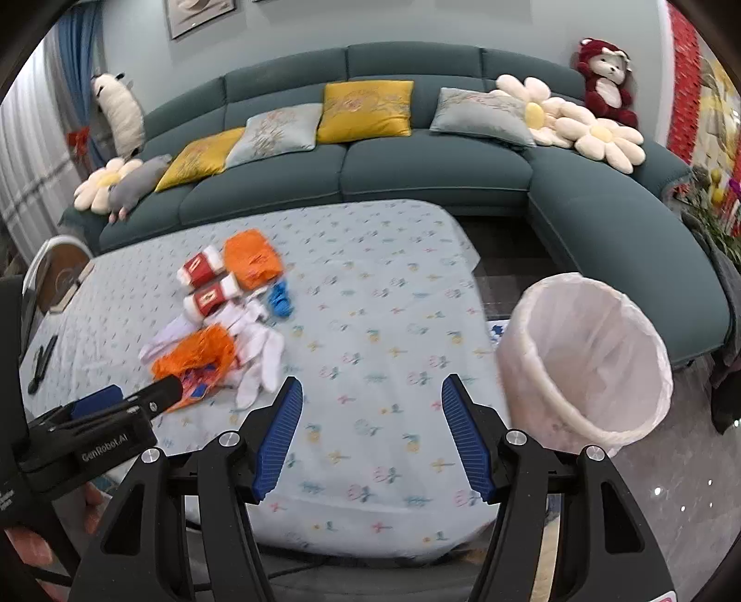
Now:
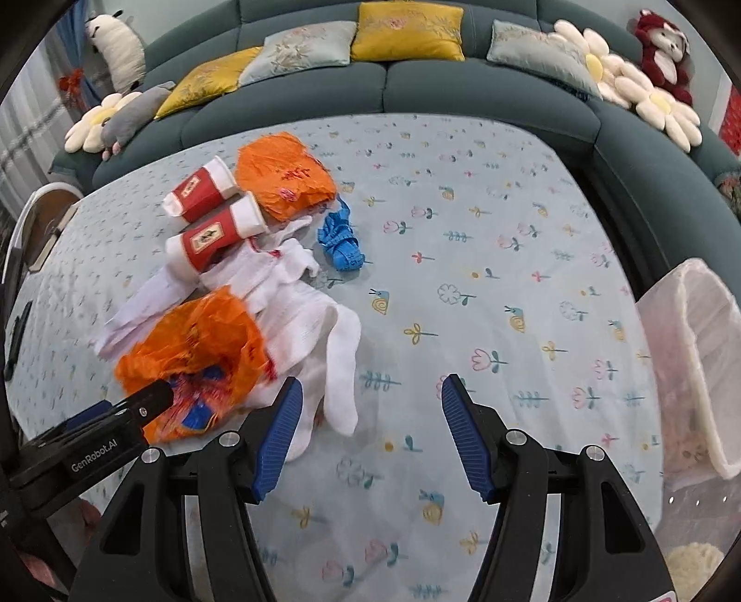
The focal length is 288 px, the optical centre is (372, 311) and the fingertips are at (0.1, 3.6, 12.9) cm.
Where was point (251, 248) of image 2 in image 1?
[232, 304]
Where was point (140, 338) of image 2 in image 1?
[168, 352]
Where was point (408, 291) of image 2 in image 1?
[313, 325]
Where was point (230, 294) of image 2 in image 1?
[220, 326]
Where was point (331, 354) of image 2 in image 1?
[266, 357]
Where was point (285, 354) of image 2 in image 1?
[246, 355]
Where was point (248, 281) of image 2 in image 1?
[230, 320]
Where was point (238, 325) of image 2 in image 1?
[223, 340]
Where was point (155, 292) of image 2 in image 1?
[177, 327]
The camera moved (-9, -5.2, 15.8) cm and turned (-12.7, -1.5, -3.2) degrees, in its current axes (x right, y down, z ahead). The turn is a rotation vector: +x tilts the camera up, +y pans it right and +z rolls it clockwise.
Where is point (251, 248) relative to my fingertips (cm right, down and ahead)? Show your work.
In image 1: (232, 304)
Lens distortion: too large to triangulate
Estimated depth ≈ 19.4 cm
Right of the camera ≈ -8.9 cm
Down from the camera ≈ -4.6 cm
From the fingertips = (right, down, depth) − fingertips = (-8.9, -4.6, 19.4) − (0.1, 3.6, 12.9) = (-9.0, -8.2, 6.5) cm
Would closing now pinch that exact spot? no
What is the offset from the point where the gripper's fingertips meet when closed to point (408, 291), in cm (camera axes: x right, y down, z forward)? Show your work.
In image 1: (313, 325)
Lens distortion: small
Corrected for the turn = (313, 325) rotated by (12.7, 1.5, 3.2) degrees = (321, 258)
Parallax in x = 321 − 408 = -87 px
Pixels from centre = 321 − 372 = -51 px
Depth = (focal length × move right − pixels from centre × move ahead) ÷ parallax = (288 × (-9) − (-51) × 15.8) ÷ (-87) = (-2592 − (-805.8)) ÷ (-87) = -1786.2 ÷ (-87) = 20.5 cm
Right of the camera = (x − centre x) × depth ÷ focal length = (408 − 372) × 20.5 ÷ 288 = 2.6 cm
Down from the camera = (y − centre y) × depth ÷ focal length = (291 − 311) × 20.5 ÷ 288 = -1.4 cm
From the fingertips = (right, down, depth) − fingertips = (2.6, -1.4, 20.5) − (0.1, 3.6, 12.9) = (2.5, -5.0, 7.6) cm
Would closing now pinch that exact spot? no
